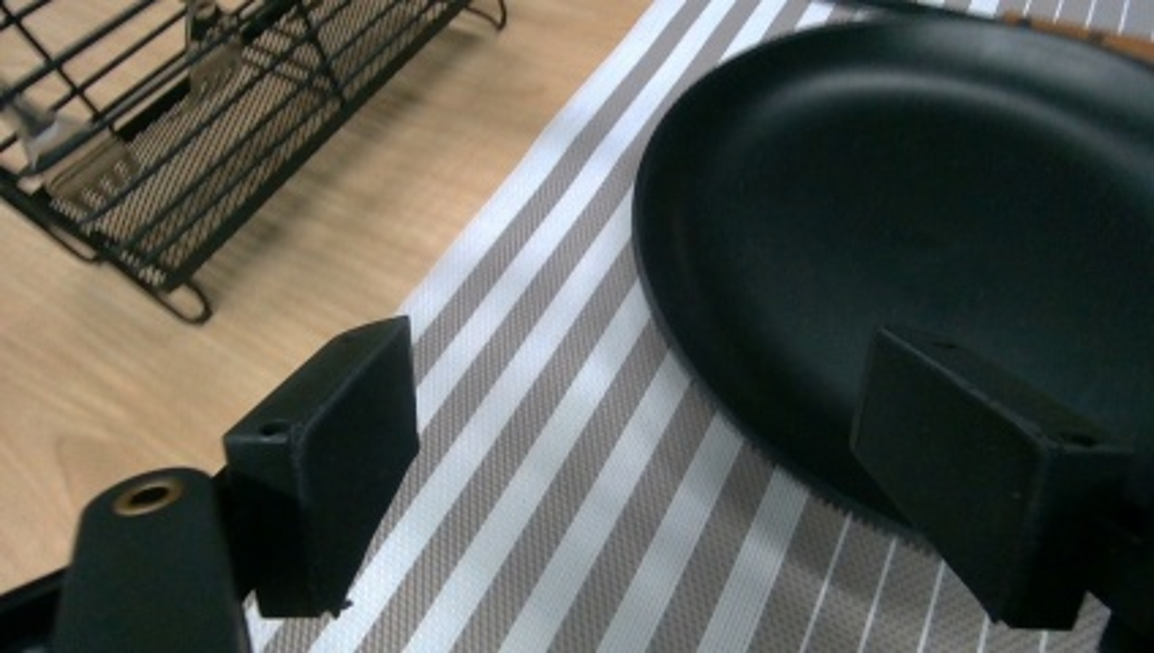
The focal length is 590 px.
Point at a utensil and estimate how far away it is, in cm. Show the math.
Position in the image: (85, 164)
Edge pixels: (43, 180), (73, 118)
Span in pixels = √((73 − 43)² + (180 − 118)²) = 69 px
Physical span ≈ 2.0 cm
Depth = focal length × physical span ÷ span in pixels = 590 × 2.0 ÷ 69 = 17.1 cm
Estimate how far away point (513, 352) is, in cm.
20.4
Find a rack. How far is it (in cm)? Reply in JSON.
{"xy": [153, 213], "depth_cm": 24.8}
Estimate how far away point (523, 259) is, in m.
0.223
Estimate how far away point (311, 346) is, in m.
0.211
